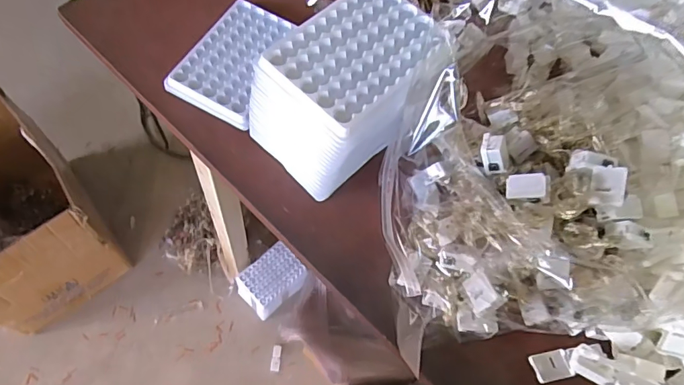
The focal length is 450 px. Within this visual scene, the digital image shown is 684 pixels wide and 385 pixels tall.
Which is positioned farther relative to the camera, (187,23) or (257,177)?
(187,23)

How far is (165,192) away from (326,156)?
34.79 inches

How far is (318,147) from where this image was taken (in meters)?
0.336

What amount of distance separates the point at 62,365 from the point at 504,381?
0.964m

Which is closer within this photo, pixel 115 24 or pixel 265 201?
pixel 265 201

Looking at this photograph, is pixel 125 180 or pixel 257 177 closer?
pixel 257 177

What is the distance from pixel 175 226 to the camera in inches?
42.21

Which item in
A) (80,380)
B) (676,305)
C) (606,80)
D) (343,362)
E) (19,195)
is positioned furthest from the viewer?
(19,195)

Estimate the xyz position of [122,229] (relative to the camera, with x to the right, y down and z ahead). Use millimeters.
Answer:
(-555, 93, 1092)

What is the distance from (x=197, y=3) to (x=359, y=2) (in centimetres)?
21.7

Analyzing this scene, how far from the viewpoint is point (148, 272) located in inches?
40.73

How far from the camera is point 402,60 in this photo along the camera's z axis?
0.342 m

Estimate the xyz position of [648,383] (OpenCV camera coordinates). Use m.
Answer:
(0.205, 0.130, 0.326)

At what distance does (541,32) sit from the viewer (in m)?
0.486

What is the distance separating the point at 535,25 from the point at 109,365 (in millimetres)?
1002

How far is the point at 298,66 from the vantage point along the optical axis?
0.325m

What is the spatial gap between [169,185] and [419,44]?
2.963 ft

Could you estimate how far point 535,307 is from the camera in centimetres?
35.0

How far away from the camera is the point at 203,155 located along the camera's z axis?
0.395 m

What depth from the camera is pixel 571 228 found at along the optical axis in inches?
13.02

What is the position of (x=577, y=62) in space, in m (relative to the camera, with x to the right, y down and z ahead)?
(0.221, -0.122, 0.465)

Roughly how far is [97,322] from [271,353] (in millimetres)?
404

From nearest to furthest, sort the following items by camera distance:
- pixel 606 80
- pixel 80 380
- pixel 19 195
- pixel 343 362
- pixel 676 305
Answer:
pixel 676 305 < pixel 606 80 < pixel 343 362 < pixel 80 380 < pixel 19 195
